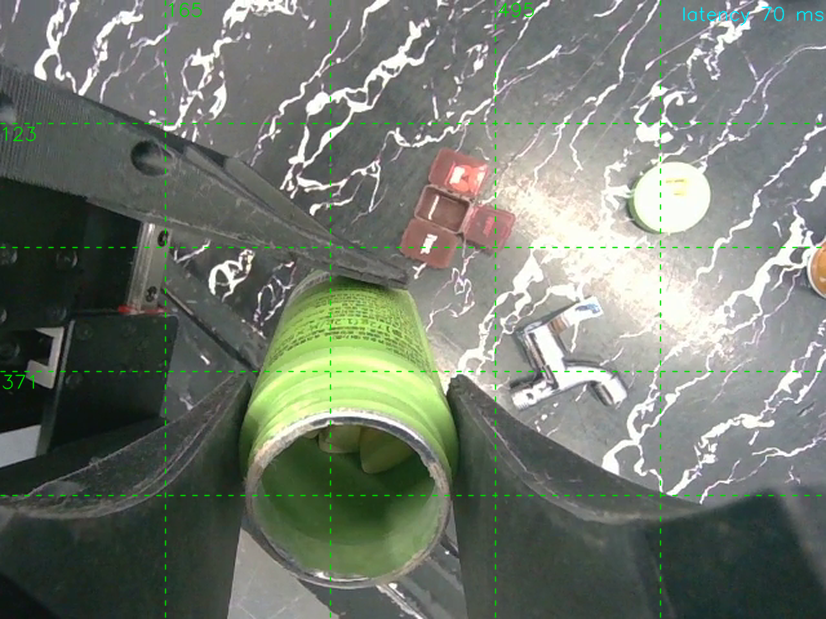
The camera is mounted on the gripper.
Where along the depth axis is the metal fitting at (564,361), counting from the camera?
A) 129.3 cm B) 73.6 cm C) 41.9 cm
C) 41.9 cm

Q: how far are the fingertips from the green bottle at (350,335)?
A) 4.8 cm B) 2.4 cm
B) 2.4 cm

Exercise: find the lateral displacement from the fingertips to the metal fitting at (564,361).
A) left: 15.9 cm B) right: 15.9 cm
B) right: 15.9 cm

